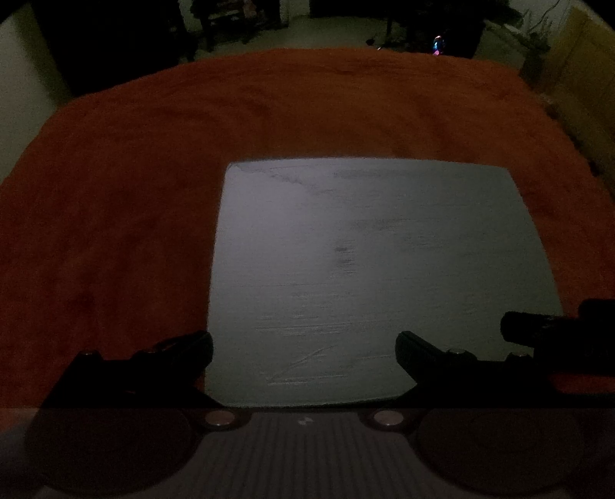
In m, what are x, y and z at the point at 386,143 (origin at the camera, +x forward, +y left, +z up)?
(0.559, -0.194, 0.232)

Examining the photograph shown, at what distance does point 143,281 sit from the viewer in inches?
17.47

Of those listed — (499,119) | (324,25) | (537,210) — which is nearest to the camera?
(537,210)

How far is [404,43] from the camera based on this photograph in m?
1.619

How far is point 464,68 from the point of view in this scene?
2.373ft

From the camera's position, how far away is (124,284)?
17.43 inches

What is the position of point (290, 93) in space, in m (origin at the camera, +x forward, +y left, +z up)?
(0.659, 0.005, 0.406)

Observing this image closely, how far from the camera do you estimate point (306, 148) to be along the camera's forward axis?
0.559m

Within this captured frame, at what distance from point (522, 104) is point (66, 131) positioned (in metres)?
1.516

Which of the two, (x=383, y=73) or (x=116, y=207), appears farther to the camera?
(x=383, y=73)

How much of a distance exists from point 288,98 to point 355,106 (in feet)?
0.547

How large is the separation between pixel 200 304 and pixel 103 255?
232 mm

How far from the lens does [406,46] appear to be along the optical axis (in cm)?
159.1

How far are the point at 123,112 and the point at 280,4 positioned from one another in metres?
2.145

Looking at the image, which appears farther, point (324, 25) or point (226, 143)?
point (324, 25)

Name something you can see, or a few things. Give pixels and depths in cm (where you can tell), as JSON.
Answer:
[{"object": "mat", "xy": [365, 268]}, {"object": "pale floor", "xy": [338, 32], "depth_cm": 189.4}]

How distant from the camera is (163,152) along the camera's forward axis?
0.581m

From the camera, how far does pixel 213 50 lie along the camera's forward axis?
6.025 ft
